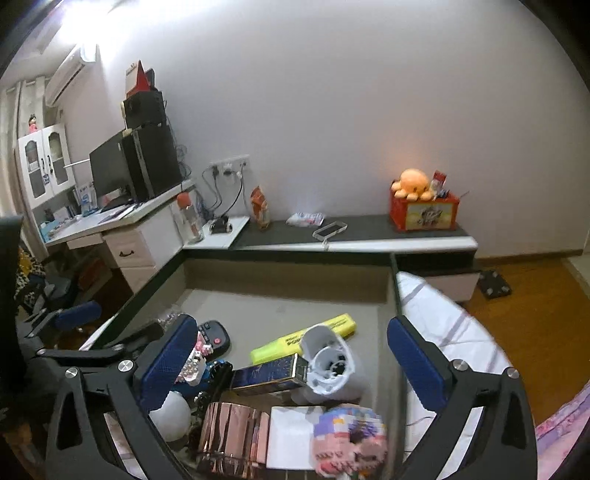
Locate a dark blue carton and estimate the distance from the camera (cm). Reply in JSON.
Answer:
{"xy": [269, 373], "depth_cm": 14.2}

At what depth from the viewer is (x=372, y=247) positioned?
0.896 metres

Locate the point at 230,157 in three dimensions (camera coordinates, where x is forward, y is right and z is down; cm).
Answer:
(111.9, -32.3, -50.9)

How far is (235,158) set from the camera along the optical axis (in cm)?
111.5

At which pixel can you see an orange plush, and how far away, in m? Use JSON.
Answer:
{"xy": [413, 181], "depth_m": 0.862}

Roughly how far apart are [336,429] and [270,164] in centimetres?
116.6

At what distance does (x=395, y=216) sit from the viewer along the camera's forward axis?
3.400 ft

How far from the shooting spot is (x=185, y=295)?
29.3 centimetres

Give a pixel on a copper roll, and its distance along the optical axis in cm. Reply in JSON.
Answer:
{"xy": [232, 435], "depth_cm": 10.3}

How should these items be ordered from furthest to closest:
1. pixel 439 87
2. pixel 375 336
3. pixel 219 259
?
pixel 439 87 > pixel 219 259 > pixel 375 336

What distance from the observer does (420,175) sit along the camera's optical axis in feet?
2.799

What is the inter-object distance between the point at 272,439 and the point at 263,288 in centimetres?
18.5

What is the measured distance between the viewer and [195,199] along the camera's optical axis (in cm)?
120.3

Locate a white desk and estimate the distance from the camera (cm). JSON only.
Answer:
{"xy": [122, 229], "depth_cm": 80.6}

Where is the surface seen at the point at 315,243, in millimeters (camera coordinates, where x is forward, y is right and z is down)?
(991, 109, -42)

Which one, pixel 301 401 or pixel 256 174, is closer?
pixel 301 401

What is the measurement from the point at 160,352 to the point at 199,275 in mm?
239

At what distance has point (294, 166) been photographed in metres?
1.104

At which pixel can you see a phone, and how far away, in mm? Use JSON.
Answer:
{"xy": [329, 229], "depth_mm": 1078}

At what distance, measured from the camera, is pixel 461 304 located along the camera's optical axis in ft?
3.161

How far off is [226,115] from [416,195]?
1.005 m

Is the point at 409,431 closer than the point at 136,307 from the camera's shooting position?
Yes

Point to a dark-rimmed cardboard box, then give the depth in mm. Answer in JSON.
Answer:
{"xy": [394, 291], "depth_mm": 189}
